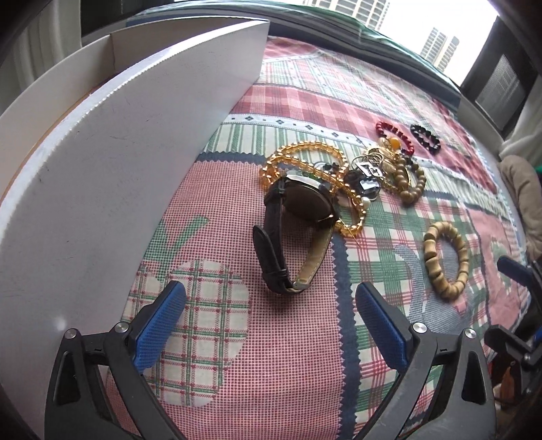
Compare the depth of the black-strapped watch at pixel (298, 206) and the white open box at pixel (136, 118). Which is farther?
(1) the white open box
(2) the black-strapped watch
(2)

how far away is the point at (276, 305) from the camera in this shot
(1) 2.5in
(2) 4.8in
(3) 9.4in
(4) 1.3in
(2)

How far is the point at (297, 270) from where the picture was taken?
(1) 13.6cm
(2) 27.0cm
(1)

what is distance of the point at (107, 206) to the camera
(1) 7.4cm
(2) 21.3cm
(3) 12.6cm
(1)

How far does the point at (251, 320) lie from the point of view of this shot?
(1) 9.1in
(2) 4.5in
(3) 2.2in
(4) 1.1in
(2)

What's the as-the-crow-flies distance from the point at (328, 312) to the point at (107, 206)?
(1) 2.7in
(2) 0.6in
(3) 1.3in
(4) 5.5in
(4)

